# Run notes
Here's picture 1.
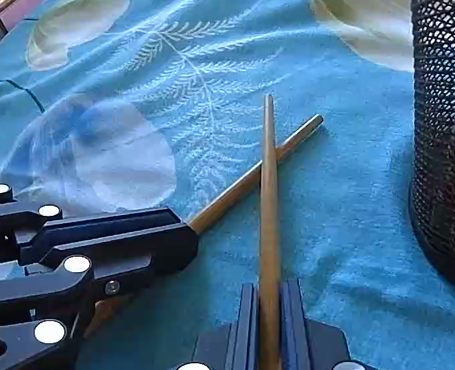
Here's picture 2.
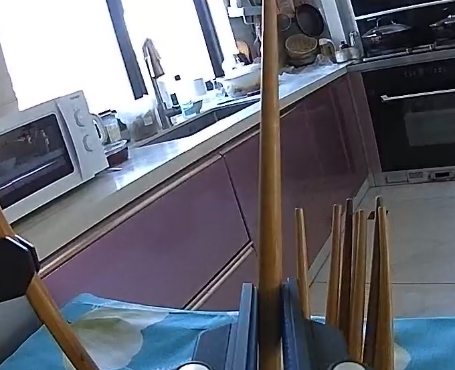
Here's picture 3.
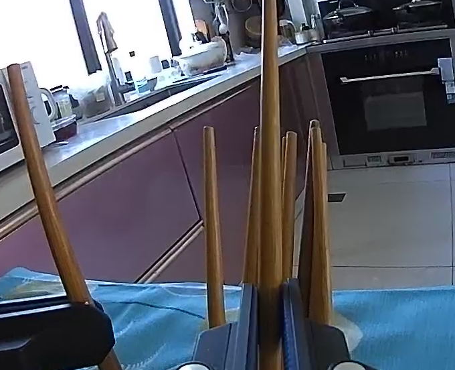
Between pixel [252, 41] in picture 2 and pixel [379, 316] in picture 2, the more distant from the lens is pixel [252, 41] in picture 2.
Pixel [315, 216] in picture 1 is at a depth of 144 mm.
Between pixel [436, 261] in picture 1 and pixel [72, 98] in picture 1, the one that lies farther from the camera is pixel [72, 98] in picture 1.
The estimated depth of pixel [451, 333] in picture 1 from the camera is 101 mm.
